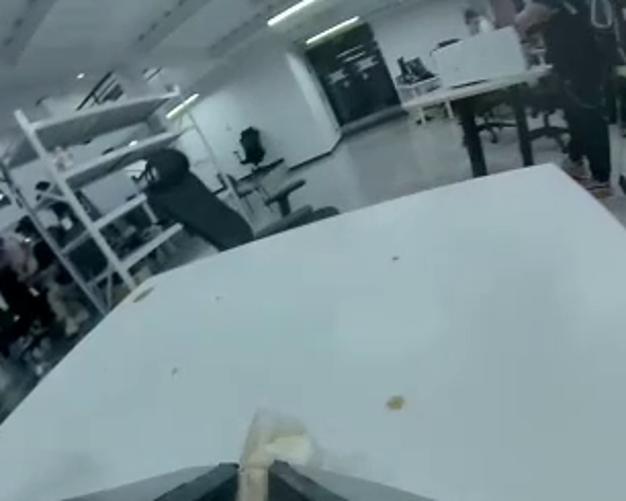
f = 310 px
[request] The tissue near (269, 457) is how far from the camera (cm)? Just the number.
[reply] 10
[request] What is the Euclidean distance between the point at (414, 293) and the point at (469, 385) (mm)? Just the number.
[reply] 99
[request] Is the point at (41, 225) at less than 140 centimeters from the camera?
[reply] No
